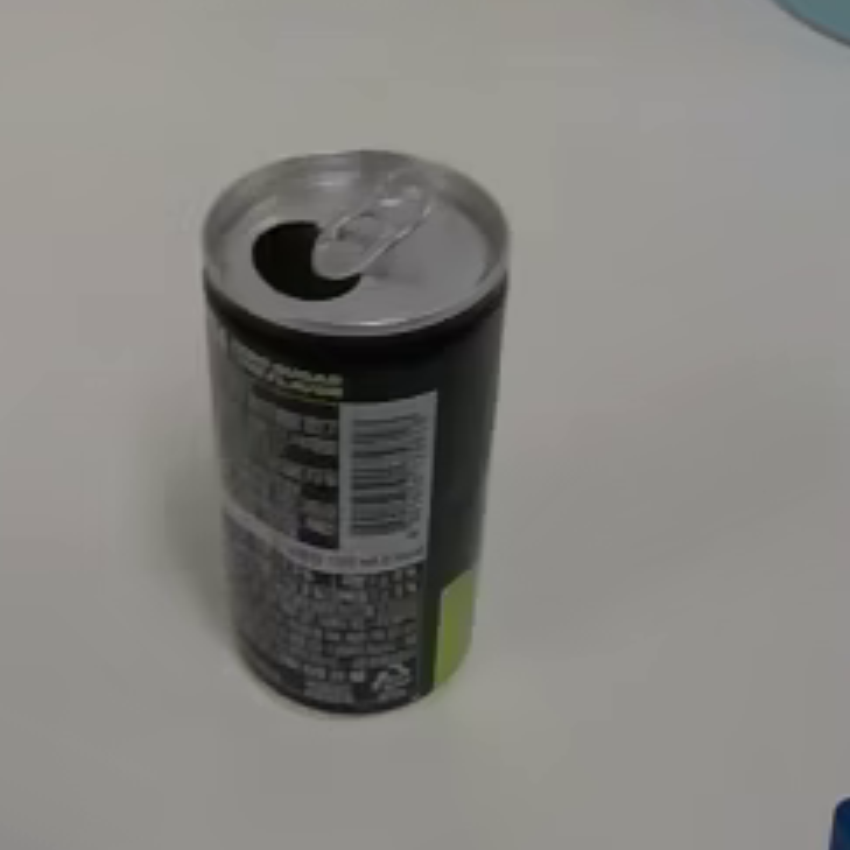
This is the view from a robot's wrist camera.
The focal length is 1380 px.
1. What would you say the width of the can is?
4.8 centimetres
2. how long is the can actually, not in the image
It's about 11.1 centimetres long.
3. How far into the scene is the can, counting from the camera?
I'd say 21.5 centimetres.
